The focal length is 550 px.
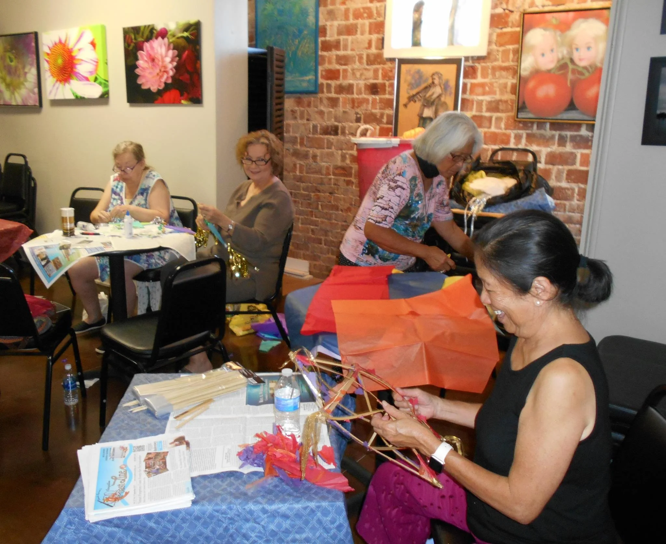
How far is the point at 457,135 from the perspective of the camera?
229 cm

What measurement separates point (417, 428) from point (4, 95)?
553cm

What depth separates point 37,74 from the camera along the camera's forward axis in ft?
16.0

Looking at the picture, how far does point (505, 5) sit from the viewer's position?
3.68 meters

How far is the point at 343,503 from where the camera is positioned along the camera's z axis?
117cm

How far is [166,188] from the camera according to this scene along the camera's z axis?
11.6ft

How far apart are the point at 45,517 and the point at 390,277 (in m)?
1.55

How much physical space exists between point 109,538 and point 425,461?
77 centimetres

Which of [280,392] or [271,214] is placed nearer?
[280,392]

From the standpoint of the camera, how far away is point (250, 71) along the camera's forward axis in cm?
419

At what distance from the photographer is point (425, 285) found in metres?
2.11

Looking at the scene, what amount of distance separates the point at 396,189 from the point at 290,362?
1.18m

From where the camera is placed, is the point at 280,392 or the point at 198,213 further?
the point at 198,213

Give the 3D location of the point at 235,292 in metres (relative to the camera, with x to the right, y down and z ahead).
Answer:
(-0.54, 0.11, 3.05)

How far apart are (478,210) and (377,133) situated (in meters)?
1.39

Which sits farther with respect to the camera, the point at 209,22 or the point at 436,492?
the point at 209,22

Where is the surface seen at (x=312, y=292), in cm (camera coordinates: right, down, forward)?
(-8, 8, 210)

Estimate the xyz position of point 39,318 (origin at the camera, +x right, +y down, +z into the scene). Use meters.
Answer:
(-1.33, 0.21, 2.50)

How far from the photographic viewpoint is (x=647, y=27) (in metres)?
2.11

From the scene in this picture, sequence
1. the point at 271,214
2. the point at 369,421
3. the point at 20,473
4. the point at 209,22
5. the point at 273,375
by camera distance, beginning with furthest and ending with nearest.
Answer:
the point at 209,22 → the point at 271,214 → the point at 20,473 → the point at 273,375 → the point at 369,421

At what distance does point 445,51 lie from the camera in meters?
3.97

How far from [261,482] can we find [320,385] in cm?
39

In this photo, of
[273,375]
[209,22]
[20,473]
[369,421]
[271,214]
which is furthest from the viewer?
[209,22]
